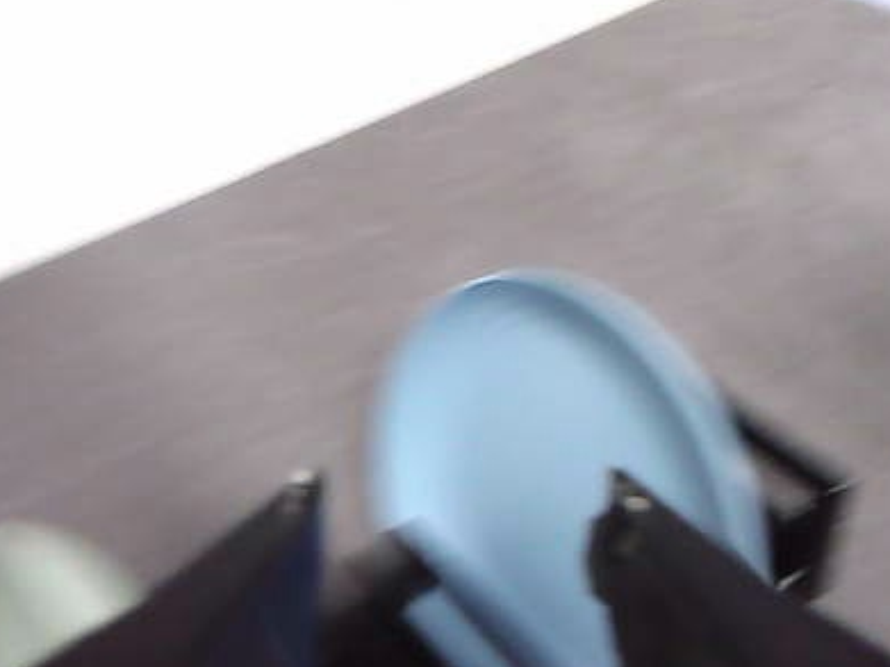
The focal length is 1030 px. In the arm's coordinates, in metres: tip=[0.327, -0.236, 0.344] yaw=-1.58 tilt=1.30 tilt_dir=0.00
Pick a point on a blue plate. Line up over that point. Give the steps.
Blue plate: at (513, 431)
Where the gripper would land: below the picture
Error right in the picture ~ 0.015 m
Error up in the picture ~ 0.245 m
Picture right, in the arm's axes = (cos(yaw), sin(yaw)) = (cos(-1.58), sin(-1.58)) = (-0.009, -1.000)
Picture up, in the arm's axes = (-sin(yaw), cos(yaw)) = (1.000, -0.009)
Move = error right * picture right + error up * picture up = 0.015 * (-0.009, -1.000) + 0.245 * (1.000, -0.009) = (0.245, -0.017) m
Target = tip + move = (0.327, -0.236) + (0.245, -0.017) = (0.572, -0.253) m
Distance to move = sqrt(0.245**2 + (-0.017)**2) = 0.246 m
Lined up to begin with (within 0.02 m)? 0.246 >= 0.02, so no
